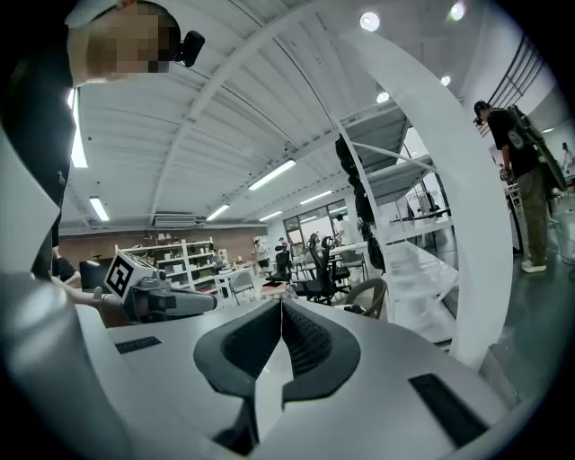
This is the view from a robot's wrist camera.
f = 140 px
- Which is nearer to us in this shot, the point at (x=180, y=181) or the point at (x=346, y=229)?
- the point at (x=180, y=181)
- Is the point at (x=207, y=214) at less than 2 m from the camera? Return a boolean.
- false
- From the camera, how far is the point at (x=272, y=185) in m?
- ~3.29 m
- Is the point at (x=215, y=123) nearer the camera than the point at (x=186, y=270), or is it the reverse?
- the point at (x=215, y=123)
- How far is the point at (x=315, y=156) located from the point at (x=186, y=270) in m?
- ~4.19 m
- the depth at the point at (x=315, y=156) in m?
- ~2.61 m
